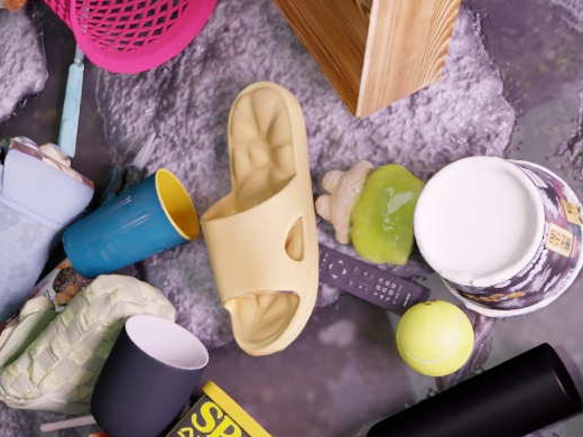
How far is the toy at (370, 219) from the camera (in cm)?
93.6
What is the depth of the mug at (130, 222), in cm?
102.8
